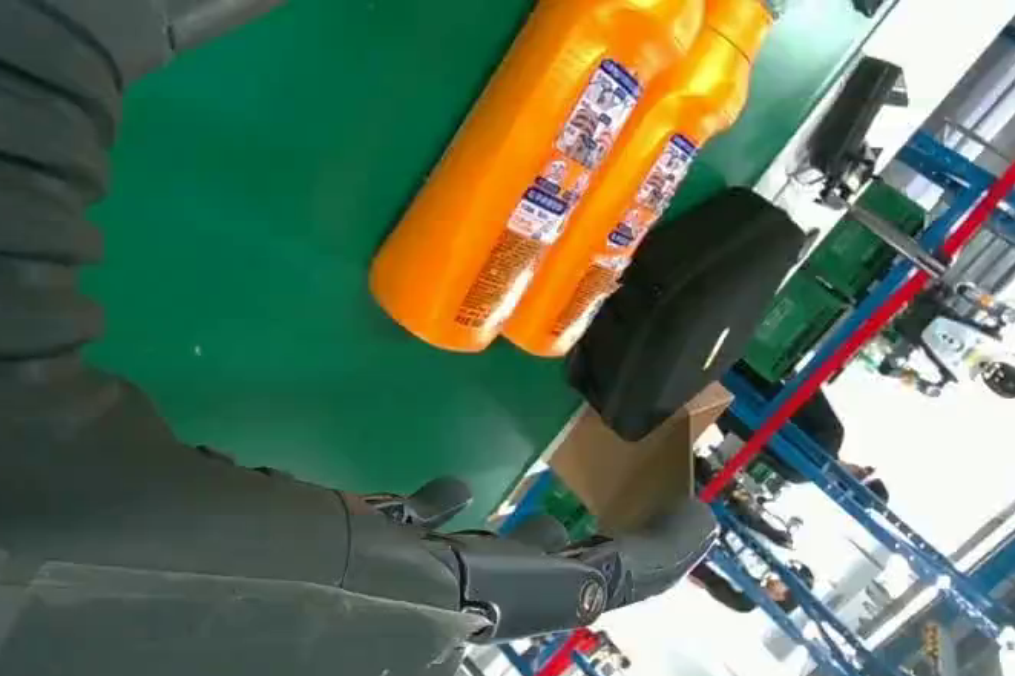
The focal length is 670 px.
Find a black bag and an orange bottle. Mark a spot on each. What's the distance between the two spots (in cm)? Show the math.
Black bag: at (672, 330), depth ≈ 63.3 cm
Orange bottle: at (482, 223), depth ≈ 34.7 cm
Offset in the image plane ≈ 15.6 cm
Depth offset = 63.3 − 34.7 = 28.6 cm
Total distance = √(offset in the image plane² + depth offset²) = √(15.6² + 28.6²) = 32.6 cm
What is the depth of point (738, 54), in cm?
39.9
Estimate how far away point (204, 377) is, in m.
0.362
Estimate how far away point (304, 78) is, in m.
0.279
